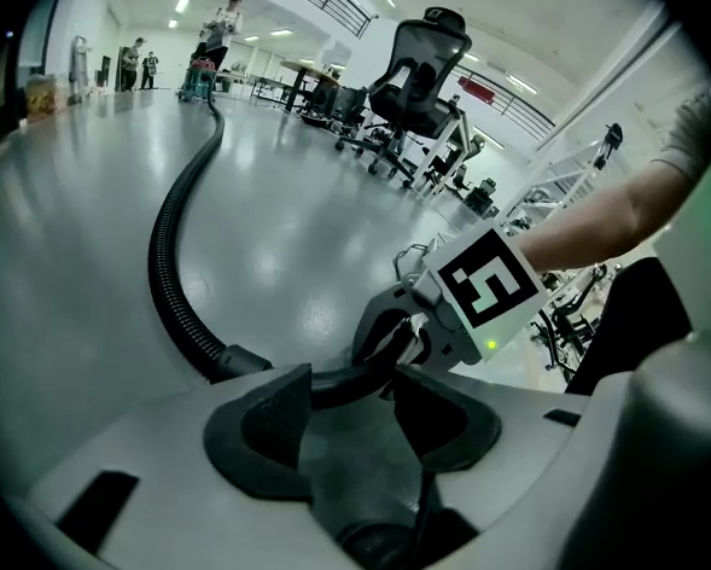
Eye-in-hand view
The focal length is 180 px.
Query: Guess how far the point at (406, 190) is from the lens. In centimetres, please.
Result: Estimated at 124.0 cm.
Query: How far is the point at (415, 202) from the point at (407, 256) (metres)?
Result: About 0.790 m.
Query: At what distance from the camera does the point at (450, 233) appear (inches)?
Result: It's 40.2 in away.
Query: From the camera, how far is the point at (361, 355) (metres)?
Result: I'd estimate 0.208 m.
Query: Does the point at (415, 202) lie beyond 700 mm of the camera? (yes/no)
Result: Yes.
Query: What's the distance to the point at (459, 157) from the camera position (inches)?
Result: Estimated at 73.7 in.
